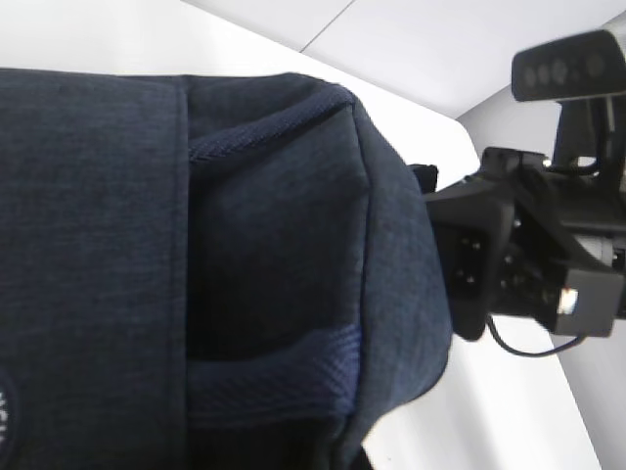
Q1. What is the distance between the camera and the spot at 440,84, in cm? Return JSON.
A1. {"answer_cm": 77}

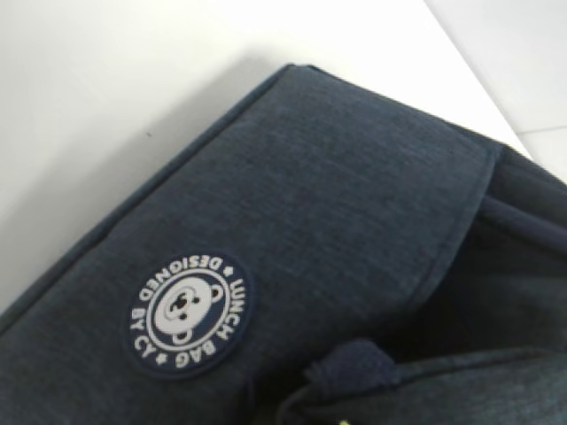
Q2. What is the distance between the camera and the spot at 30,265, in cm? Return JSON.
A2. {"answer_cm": 24}

